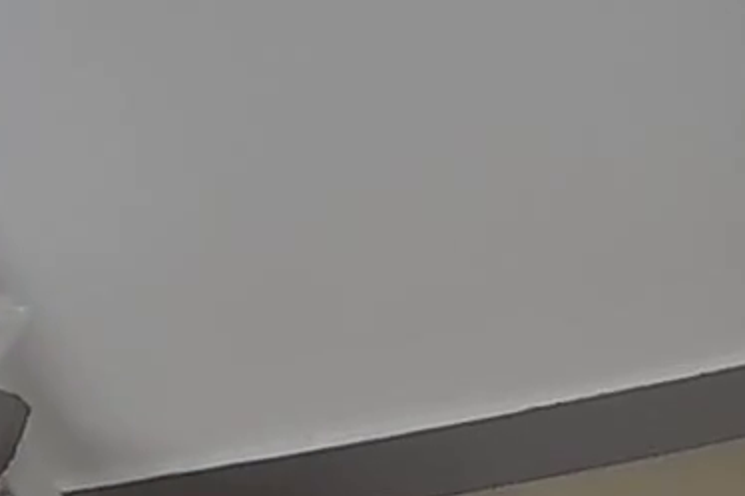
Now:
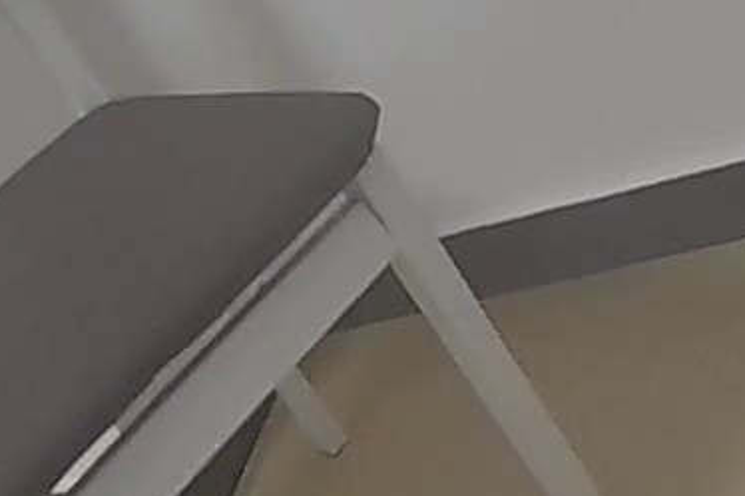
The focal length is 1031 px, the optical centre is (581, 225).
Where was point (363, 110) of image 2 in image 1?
[12, 414]
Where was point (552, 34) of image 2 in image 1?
[240, 305]
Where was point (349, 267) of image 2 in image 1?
out of view
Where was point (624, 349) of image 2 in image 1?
out of view
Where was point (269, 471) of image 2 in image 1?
out of view
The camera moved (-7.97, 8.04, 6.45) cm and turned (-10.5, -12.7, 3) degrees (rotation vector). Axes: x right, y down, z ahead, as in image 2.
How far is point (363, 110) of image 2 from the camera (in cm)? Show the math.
In image 1: (12, 414)
Lens distortion: too large to triangulate
Estimated depth: about 56.6 cm
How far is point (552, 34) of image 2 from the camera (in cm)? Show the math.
In image 1: (240, 305)
Lens distortion: too large to triangulate
Estimated depth: about 91.9 cm
